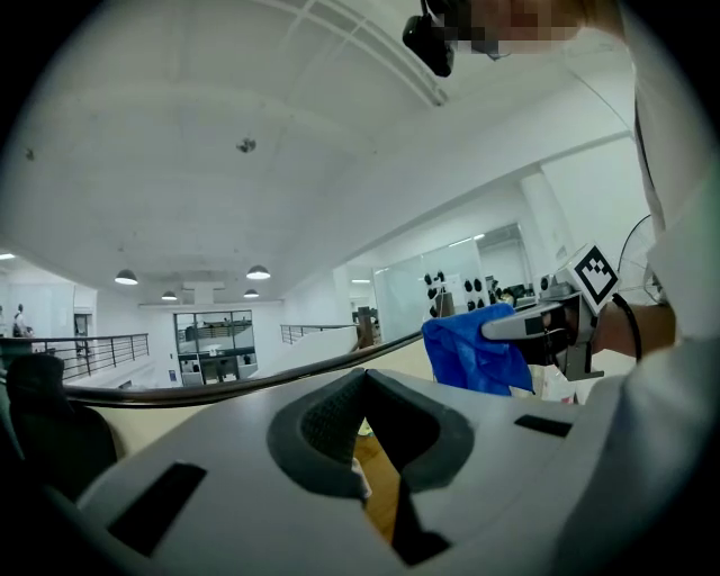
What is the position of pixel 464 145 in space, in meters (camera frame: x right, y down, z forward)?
(1.017, -1.412, 1.263)

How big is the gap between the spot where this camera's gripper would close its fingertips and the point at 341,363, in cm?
70.7

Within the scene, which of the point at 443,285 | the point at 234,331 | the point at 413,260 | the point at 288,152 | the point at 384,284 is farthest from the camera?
the point at 234,331

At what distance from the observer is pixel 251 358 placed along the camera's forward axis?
527.5 cm

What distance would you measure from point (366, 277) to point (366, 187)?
2.562 m

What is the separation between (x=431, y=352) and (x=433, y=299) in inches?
145.32

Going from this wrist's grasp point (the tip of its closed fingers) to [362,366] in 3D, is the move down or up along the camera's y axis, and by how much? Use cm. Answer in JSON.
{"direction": "down", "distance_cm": 33.2}

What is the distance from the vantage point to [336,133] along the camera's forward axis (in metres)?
1.835

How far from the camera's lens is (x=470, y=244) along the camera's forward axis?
10.014 feet

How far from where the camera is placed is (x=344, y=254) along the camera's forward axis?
2749 mm

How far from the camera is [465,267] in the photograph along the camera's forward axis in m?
3.148

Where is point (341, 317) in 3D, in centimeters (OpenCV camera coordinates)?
(-44.3, 66.5, 349.6)

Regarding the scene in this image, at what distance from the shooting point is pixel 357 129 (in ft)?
6.095

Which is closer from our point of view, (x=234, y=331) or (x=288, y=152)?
(x=288, y=152)

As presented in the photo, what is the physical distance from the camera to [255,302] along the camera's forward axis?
18.753 ft

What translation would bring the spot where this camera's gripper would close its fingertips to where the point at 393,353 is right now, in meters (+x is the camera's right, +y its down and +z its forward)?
(0.165, 0.331, 0.806)

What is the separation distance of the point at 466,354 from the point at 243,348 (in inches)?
281.11

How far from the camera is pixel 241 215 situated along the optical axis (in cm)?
287.8

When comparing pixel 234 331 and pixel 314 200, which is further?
pixel 234 331

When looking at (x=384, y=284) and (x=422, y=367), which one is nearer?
(x=422, y=367)

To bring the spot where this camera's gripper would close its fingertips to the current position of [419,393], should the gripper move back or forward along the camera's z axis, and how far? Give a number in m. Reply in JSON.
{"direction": "back", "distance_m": 0.038}

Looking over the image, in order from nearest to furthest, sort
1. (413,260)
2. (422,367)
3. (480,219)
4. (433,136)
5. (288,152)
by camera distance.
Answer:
(422,367)
(433,136)
(288,152)
(480,219)
(413,260)

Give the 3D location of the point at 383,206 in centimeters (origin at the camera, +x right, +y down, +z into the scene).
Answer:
(27.1, -106.0, 212.6)

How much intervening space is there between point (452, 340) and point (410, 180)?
2.113 m

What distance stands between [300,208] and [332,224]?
0.899m

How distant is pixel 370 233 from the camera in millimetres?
2301

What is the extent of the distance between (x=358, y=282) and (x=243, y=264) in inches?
137.64
